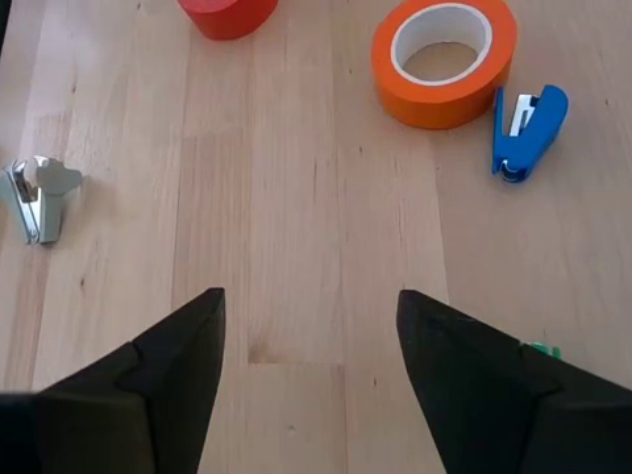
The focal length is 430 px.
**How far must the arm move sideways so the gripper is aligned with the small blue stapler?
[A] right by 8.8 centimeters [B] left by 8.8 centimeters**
[A] right by 8.8 centimeters

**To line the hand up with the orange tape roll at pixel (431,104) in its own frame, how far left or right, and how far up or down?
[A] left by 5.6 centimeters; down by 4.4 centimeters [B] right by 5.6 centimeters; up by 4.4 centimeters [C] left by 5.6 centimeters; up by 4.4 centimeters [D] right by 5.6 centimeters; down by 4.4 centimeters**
[B] right by 5.6 centimeters; up by 4.4 centimeters

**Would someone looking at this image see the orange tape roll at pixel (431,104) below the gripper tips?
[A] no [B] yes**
[A] no

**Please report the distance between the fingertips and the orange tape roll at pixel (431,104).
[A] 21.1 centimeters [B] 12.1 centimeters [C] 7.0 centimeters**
[B] 12.1 centimeters

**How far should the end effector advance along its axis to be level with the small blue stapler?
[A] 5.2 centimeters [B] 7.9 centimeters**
[B] 7.9 centimeters

